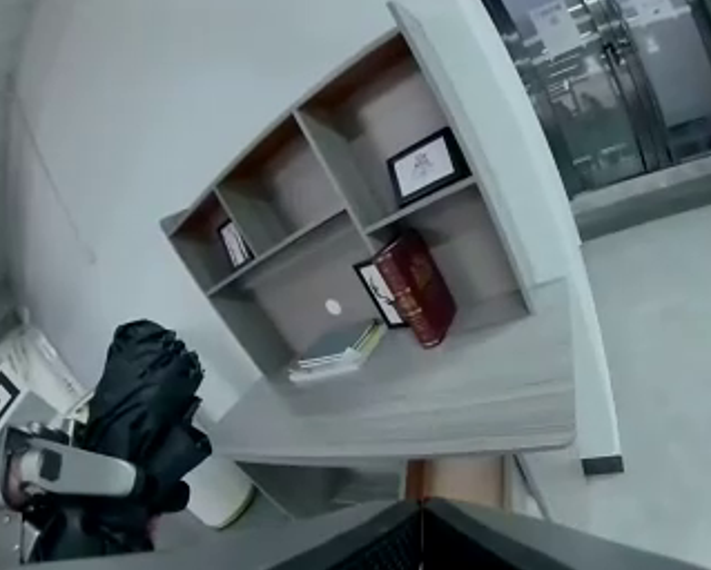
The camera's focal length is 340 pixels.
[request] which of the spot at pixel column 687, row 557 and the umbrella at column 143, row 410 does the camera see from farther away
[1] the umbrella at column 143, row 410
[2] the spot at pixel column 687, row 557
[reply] [2] the spot at pixel column 687, row 557
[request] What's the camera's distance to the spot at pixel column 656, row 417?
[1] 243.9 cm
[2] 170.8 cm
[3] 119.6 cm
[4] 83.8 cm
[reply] [4] 83.8 cm
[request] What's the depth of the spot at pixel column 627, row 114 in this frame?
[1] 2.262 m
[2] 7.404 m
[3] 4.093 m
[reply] [1] 2.262 m
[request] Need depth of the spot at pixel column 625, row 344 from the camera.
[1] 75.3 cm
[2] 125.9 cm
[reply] [2] 125.9 cm
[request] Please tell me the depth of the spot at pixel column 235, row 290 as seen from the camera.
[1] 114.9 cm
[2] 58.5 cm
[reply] [1] 114.9 cm
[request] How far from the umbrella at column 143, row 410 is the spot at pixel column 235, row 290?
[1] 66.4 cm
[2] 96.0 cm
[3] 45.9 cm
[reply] [2] 96.0 cm
